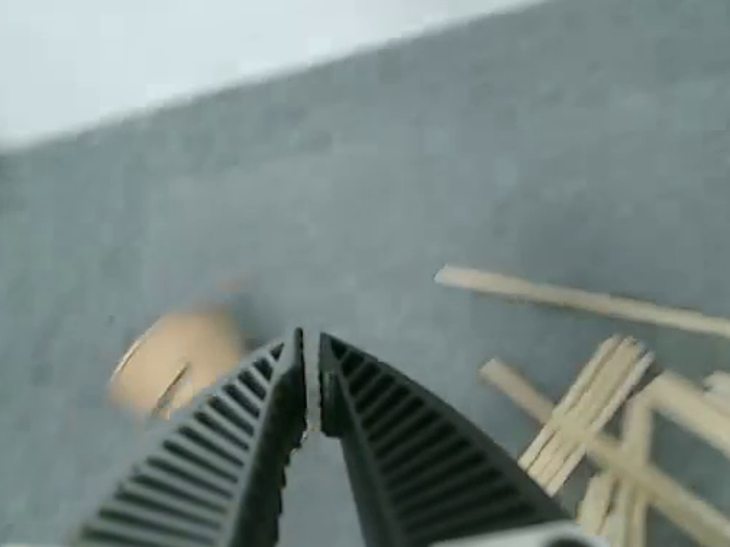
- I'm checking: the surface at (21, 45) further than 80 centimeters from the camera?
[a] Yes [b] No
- b
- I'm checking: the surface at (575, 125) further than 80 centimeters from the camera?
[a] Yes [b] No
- b
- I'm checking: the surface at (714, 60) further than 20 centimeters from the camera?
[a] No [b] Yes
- b
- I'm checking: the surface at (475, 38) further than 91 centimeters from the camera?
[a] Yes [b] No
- b
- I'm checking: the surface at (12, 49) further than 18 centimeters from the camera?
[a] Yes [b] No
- a
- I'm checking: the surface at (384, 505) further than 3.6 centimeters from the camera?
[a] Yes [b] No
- a
